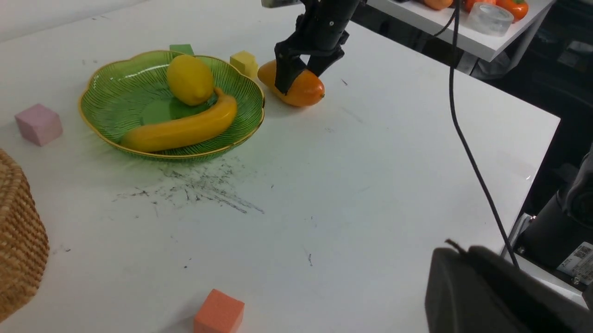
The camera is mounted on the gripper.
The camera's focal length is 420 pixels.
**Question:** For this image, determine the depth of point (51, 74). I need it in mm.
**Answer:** ~650 millimeters

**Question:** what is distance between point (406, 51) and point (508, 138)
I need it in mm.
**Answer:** ~299 millimeters

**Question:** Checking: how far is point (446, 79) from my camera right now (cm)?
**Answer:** ~84.3 centimeters

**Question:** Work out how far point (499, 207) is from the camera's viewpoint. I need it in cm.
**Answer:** ~59.2 centimeters

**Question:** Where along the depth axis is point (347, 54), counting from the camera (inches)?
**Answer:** ~33.3 inches

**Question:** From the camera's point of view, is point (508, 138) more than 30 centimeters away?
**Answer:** Yes

